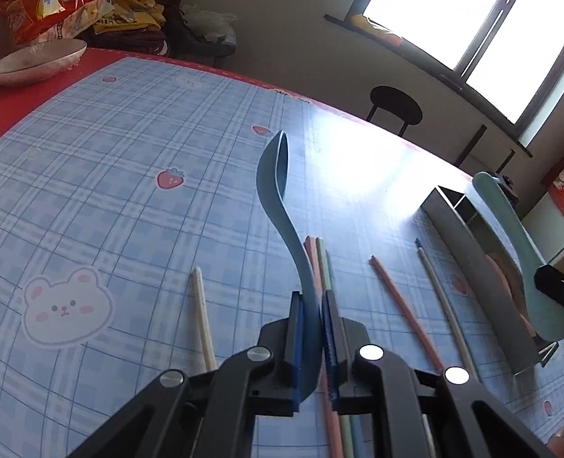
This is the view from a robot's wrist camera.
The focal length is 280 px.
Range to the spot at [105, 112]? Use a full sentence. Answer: Judging by eye, the spot at [105, 112] is 26.7 cm from the camera.
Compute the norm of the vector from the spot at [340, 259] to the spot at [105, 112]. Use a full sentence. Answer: The 3D distance between the spot at [340, 259] and the spot at [105, 112] comes to 31.7 cm.
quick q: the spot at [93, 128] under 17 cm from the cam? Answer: No.
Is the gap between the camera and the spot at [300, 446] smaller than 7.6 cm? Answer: No.
